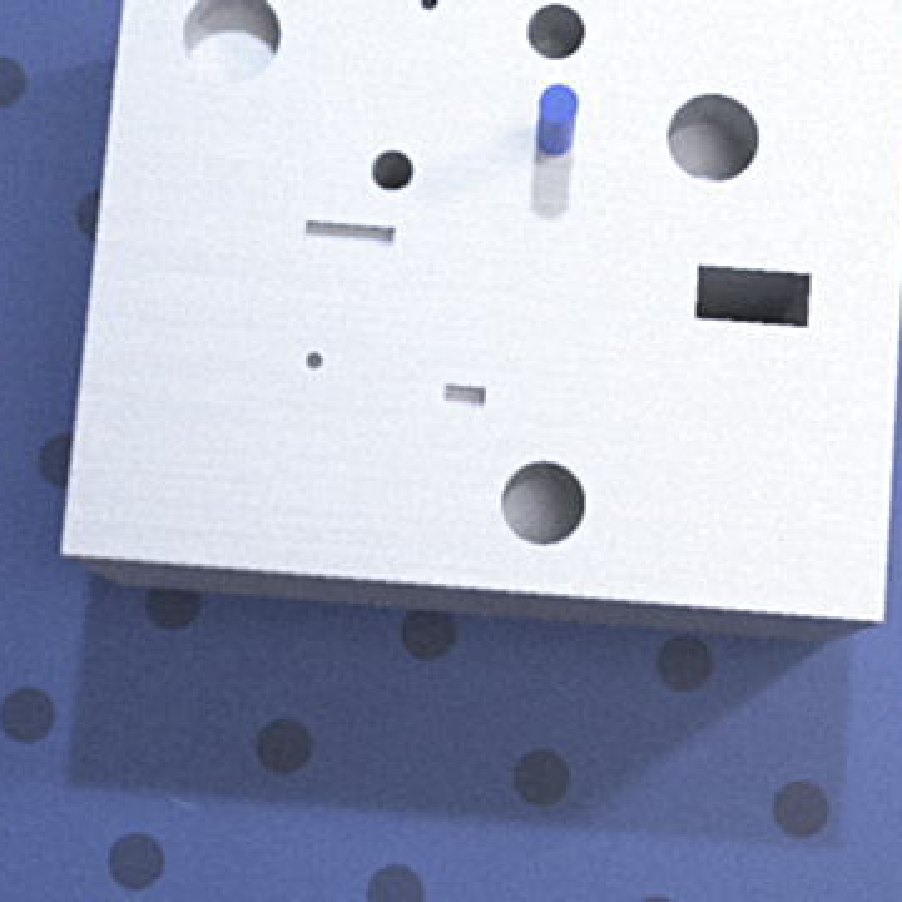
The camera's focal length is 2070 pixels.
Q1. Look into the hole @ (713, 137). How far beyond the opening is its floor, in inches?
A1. 0.9 inches

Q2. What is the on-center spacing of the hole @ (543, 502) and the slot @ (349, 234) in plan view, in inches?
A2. 3.0 inches

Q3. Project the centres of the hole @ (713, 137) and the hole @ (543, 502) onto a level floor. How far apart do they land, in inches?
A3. 3.7 inches

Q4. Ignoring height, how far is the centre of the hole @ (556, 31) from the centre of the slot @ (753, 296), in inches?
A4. 3.0 inches

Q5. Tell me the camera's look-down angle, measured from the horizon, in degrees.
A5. 81°

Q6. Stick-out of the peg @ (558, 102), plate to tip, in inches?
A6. 1.0 inches

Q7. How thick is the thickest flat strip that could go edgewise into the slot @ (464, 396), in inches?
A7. 0.2 inches

